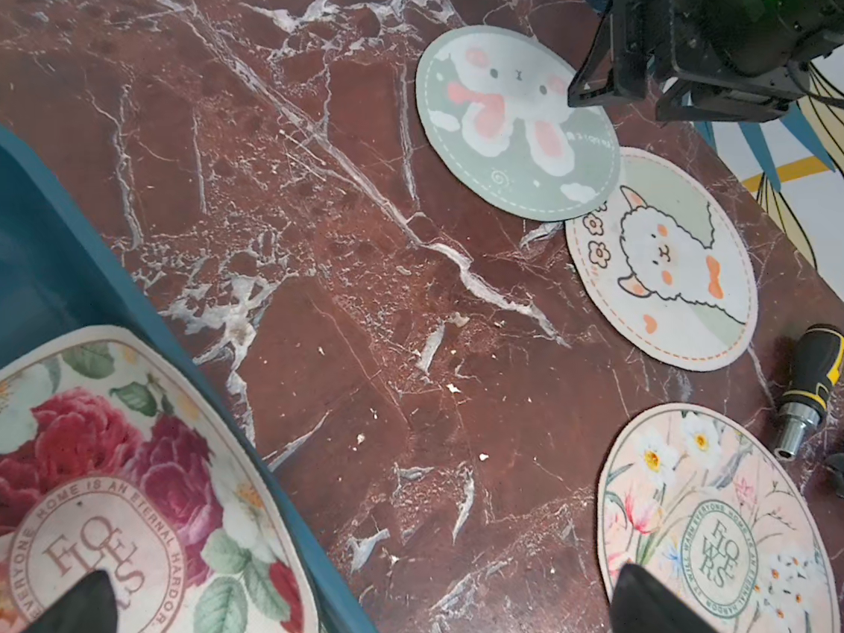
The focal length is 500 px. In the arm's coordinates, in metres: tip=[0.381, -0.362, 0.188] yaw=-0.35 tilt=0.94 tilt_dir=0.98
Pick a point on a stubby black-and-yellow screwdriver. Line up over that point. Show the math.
Stubby black-and-yellow screwdriver: pixel (819, 353)
Spot straight below the gripper: (280, 569)
Gap right in the picture ≈ 0.397 m
Gap up in the picture ≈ 0.127 m
Picture right, in the arm's axes = (cos(yaw), sin(yaw)) = (cos(-0.35), sin(-0.35)) = (0.939, -0.343)
Picture up, in the arm's axes = (-sin(yaw), cos(yaw)) = (0.343, 0.939)
Move = gap right · picture right + gap up · picture up = 0.397 · (0.939, -0.343) + 0.127 · (0.343, 0.939) = (0.416, -0.017) m
New position = tip + move = (0.381, -0.362) + (0.416, -0.017) = (0.797, -0.379) m
Length of the move = √(0.416² + (-0.017)²) = 0.416 m
Lined up before moving (within 0.02 m)? 0.416 ≥ 0.02, so no
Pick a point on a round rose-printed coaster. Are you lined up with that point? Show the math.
Round rose-printed coaster: pixel (704, 514)
Spot straight below the gripper: (280, 569)
Gap right in the picture ≈ 0.279 m
Gap up in the picture ≈ 0.023 m
Picture right, in the arm's axes = (cos(yaw), sin(yaw)) = (cos(-0.35), sin(-0.35)) = (0.939, -0.343)
Picture up, in the arm's axes = (-sin(yaw), cos(yaw)) = (0.343, 0.939)
Move = gap right · picture right + gap up · picture up = 0.279 · (0.939, -0.343) + 0.023 · (0.343, 0.939) = (0.270, -0.074) m
New position = tip + move = (0.381, -0.362) + (0.270, -0.074) = (0.651, -0.436) m
Length of the move = √(0.270² + (-0.074)²) = 0.280 m
Lined up (within 0.02 m)? 0.280 ≥ 0.02, so no
